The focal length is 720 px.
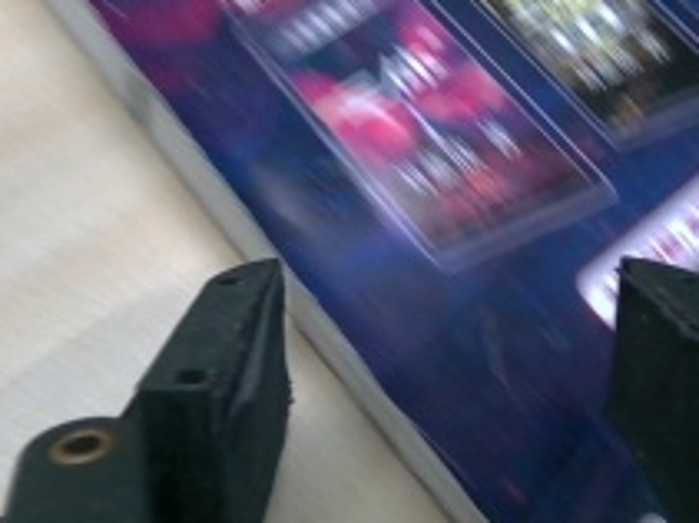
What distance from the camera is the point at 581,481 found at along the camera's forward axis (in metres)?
0.104

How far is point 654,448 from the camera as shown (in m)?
0.082

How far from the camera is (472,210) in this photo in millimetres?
116

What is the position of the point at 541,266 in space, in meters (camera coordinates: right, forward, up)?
(0.032, 0.118, -0.001)

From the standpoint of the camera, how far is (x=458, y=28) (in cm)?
14.4

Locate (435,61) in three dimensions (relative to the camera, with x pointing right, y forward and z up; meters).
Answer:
(0.016, 0.131, 0.037)

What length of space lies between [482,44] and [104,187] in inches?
3.05

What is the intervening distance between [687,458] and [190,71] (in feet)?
0.323

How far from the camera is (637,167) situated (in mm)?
140

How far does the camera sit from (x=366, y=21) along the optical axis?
0.132m

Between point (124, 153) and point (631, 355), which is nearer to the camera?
point (631, 355)

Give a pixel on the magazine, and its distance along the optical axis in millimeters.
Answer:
(554, 163), 132 millimeters

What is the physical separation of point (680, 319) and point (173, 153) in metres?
0.089

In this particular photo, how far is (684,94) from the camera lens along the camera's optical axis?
6.01 inches

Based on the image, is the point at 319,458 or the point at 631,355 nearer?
the point at 631,355

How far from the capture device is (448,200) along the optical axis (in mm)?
115

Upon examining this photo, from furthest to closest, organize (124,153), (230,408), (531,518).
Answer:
(124,153) > (531,518) > (230,408)

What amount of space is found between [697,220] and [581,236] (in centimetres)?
2.8
